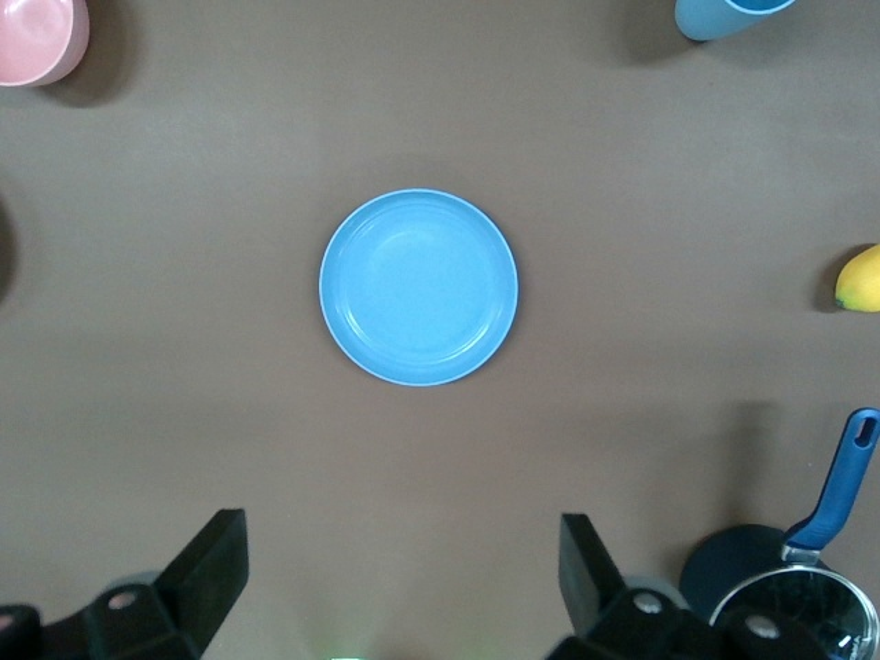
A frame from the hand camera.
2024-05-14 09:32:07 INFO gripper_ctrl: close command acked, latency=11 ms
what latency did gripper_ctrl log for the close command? It logged a latency of 11 ms.
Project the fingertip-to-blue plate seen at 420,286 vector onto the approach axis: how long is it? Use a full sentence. Counting only the direction the gripper points, the blue plate seen at 420,286 is ahead of the jaw tips by 396 millimetres.
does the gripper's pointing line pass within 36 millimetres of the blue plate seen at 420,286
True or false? False
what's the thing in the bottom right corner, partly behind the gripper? It's a small dark pan with a blue handle.
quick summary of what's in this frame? A top-down view of a greyish-brown surface with several kitchen items and a lemon-like yellow object spread around, and black gripper fingers at the bottom edge.
